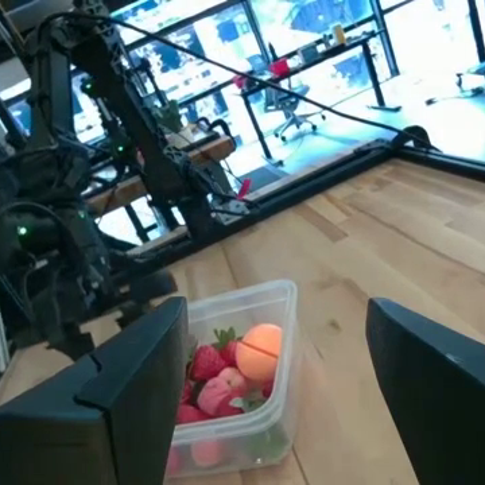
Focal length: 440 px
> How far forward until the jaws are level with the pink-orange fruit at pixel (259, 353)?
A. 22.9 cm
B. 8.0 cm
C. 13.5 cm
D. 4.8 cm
A
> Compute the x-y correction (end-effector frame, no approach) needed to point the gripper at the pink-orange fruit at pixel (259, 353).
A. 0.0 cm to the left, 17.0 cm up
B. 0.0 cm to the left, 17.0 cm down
B
